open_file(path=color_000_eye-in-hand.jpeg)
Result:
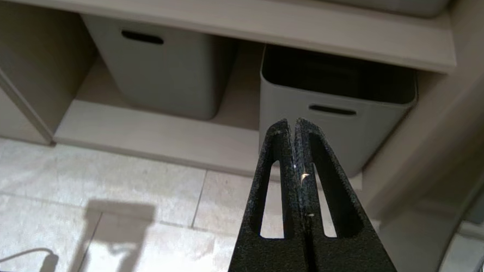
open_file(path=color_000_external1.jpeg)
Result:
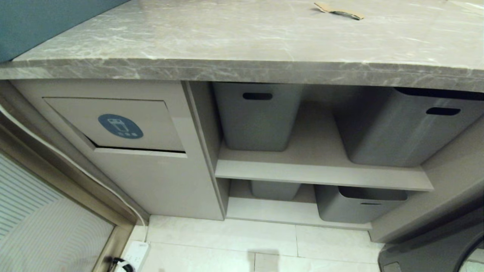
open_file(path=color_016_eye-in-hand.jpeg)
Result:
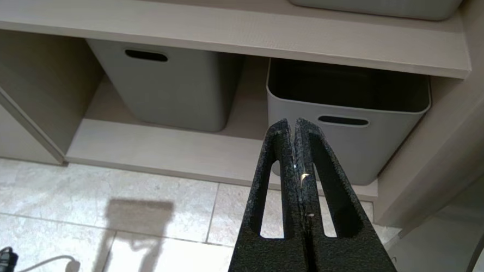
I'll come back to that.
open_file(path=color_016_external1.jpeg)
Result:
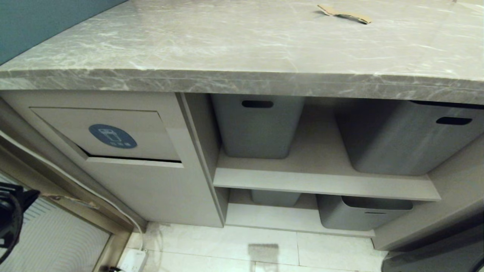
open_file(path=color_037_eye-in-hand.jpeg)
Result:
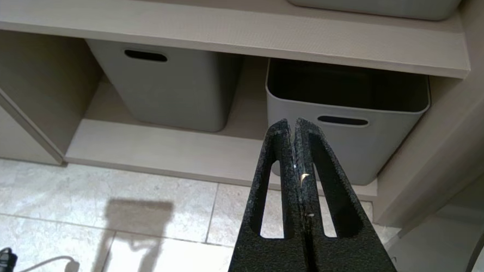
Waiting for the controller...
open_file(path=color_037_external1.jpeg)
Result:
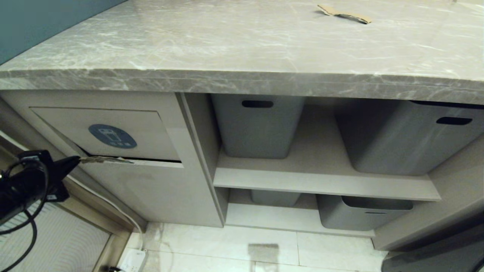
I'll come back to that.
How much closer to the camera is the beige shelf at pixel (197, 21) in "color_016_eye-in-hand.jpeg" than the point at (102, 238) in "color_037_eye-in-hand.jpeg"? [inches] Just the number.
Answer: 11.8
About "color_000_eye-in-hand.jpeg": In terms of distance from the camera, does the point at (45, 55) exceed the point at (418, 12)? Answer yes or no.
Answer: yes
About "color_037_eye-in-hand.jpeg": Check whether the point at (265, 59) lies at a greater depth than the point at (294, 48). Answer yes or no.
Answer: yes
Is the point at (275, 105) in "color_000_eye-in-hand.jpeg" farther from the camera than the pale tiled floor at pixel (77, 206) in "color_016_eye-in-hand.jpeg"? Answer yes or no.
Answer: no
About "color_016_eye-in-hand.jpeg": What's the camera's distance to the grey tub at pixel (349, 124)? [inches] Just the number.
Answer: 22.4
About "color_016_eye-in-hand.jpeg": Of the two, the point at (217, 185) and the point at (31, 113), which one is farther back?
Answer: point at (217, 185)
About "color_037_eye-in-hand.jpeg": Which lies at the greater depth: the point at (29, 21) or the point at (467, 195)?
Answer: point at (29, 21)
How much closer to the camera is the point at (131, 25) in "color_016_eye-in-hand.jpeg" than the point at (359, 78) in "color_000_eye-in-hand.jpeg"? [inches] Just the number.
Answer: 12.1
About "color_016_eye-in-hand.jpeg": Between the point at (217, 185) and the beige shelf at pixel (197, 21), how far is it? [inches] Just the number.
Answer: 17.5
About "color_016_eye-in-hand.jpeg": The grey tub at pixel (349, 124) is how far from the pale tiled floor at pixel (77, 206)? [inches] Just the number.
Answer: 24.7
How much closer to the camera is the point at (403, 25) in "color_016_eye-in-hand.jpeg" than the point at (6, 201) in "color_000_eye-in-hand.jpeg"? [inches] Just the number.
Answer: 13.4
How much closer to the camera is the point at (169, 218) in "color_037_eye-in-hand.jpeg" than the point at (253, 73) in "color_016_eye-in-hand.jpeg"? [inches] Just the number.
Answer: 5.5
